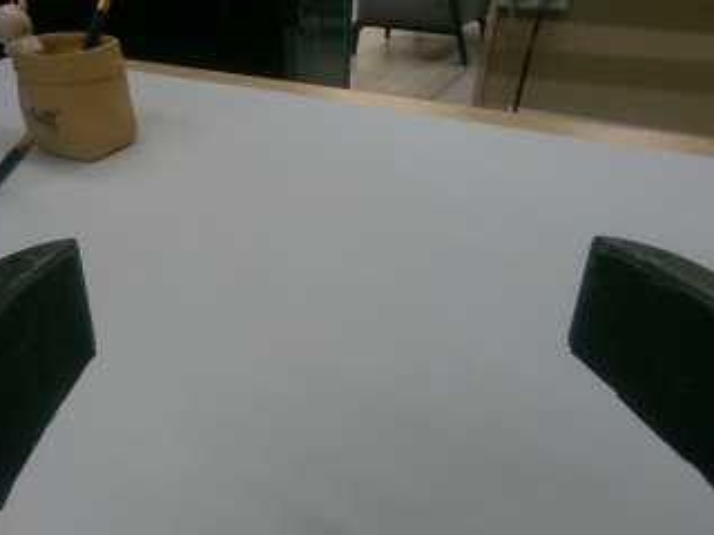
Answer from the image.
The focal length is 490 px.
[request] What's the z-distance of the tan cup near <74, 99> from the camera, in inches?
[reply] Estimated at 13.3in.
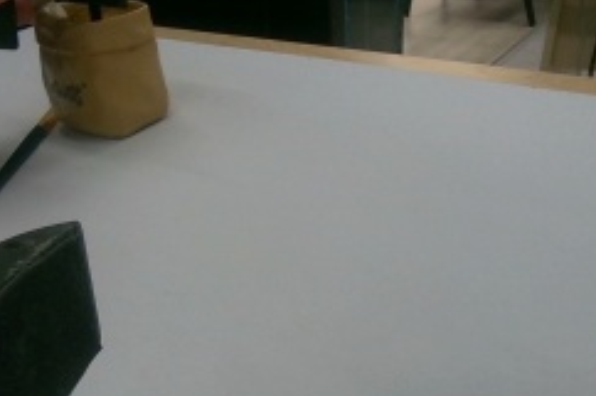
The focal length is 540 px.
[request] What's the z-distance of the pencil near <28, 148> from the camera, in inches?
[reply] Estimated at 14.1in.
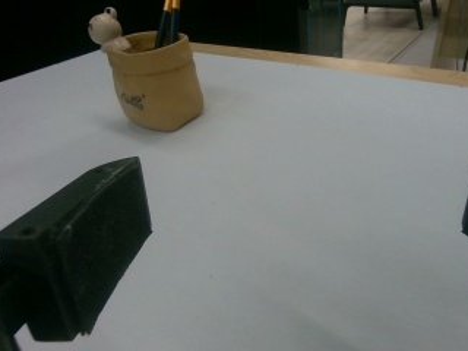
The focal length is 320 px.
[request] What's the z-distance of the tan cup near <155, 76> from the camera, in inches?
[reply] Estimated at 11.0in.
